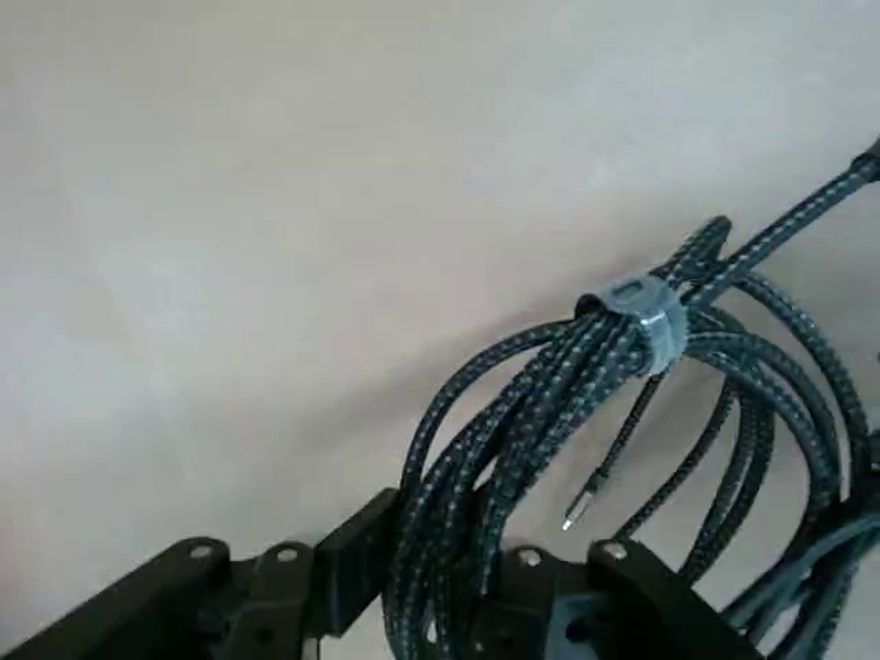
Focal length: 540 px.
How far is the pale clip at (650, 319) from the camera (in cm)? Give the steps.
Real span ≈ 2.0 cm
Edges: (628, 281), (674, 359)
Span in pixels = sqrt((674 - 628)^2 + (359 - 281)^2) = 91 px
Distance from the camera = focal length * real span / span in pixels = 540 * 2.0 / 91 = 11.9 cm
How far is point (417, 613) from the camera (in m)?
0.119
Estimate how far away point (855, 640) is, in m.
0.279
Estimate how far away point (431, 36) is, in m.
0.262
